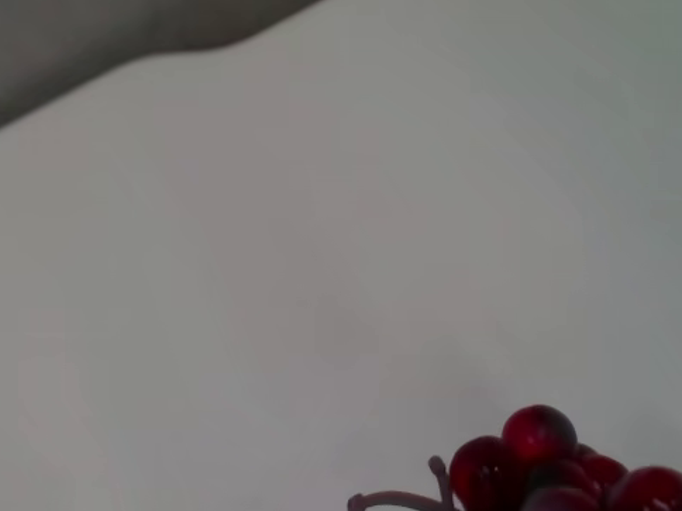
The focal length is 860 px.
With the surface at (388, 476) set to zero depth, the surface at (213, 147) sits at 9.1 cm.
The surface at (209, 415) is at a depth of 32.2 cm.
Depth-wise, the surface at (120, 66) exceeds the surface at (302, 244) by 5.9 cm.
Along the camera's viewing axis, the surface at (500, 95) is 37.0 cm out.
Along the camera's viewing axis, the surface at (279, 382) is 32.3 cm out.
